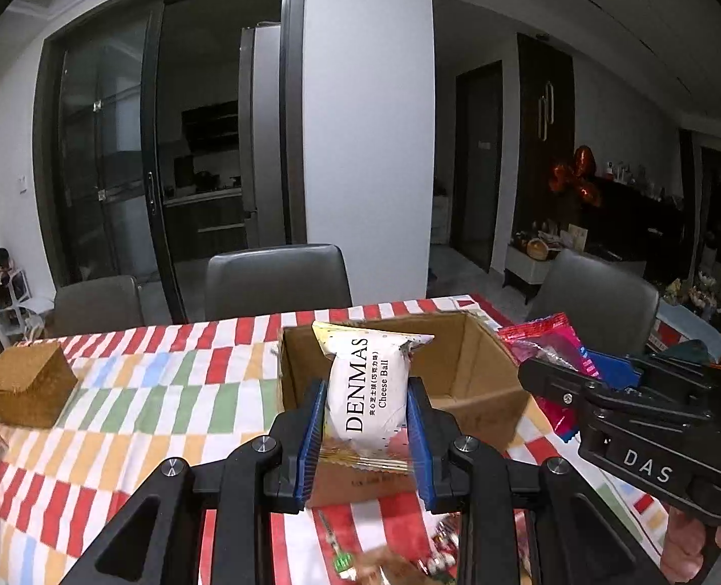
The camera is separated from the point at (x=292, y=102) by 1126 millimeters.
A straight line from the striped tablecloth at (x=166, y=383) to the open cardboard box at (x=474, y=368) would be 500 millimeters long.
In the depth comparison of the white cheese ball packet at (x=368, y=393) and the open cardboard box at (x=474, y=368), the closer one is the white cheese ball packet.
